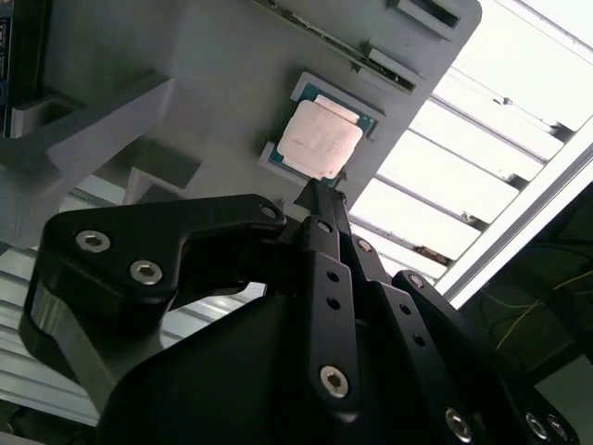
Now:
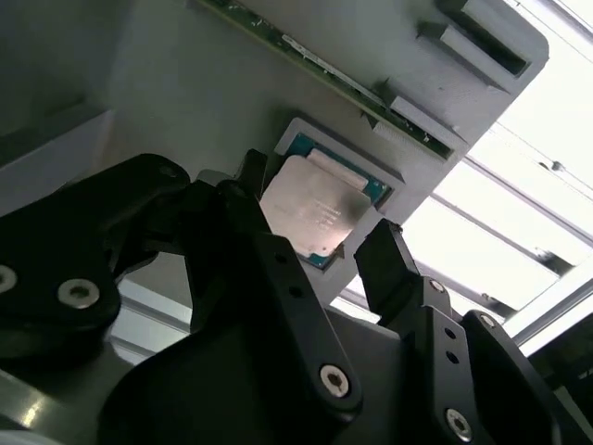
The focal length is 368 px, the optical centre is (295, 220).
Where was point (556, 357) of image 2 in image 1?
[576, 326]
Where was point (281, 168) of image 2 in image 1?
[295, 111]
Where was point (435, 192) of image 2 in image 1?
[412, 126]
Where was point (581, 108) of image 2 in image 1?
[516, 52]
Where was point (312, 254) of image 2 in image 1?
[323, 177]
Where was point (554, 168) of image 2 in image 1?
[504, 102]
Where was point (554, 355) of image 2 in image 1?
[574, 325]
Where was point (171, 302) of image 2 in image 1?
hidden
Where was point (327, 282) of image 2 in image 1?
hidden
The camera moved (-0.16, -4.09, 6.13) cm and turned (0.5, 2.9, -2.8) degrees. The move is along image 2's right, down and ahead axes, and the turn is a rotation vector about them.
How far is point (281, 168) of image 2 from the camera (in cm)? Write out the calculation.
In image 1: (295, 111)
Lens distortion: small
With the camera's turn undone = (295, 111) rotated by (-0.5, -2.9, 2.8) degrees = (282, 114)
Parallax in y = 114 − 168 = -54 px
Pixels from centre = 114 − 220 = -106 px
Depth = (focal length × move down − pixels from centre × move ahead) / parallax = (368 × (-4.09) − (-106) × 6.13) / (-54) = (-1505.12 − (-649.78)) / (-54) = -855.34 / (-54) = 15.8 cm
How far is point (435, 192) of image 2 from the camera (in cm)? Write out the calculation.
In image 1: (412, 126)
Lens distortion: small
With the camera's turn undone = (412, 126) rotated by (-0.5, -2.9, 2.8) degrees = (396, 136)
Parallax in y = 136 − 192 = -56 px
Pixels from centre = 136 − 220 = -84 px
Depth = (focal length × move down − pixels from centre × move ahead) / parallax = (368 × (-4.09) − (-84) × 6.13) / (-56) = (-1505.12 − (-514.92)) / (-56) = -990.2 / (-56) = 17.7 cm
